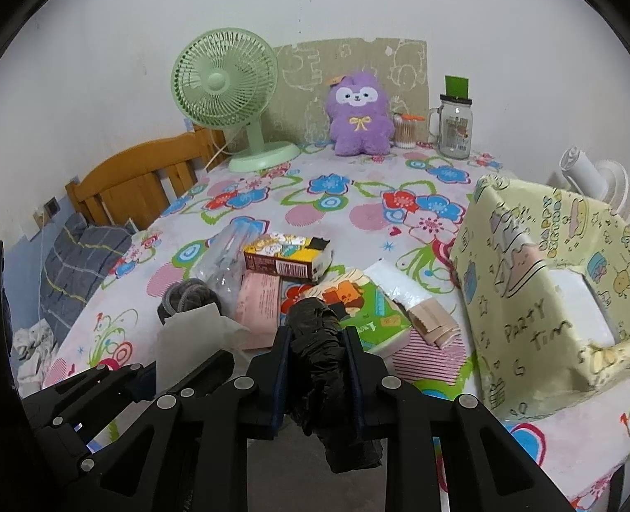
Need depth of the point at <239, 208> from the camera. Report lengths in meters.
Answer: 0.383
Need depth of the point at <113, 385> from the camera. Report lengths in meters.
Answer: 0.089
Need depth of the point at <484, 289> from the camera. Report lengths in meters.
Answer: 0.142
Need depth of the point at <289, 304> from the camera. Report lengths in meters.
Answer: 0.219
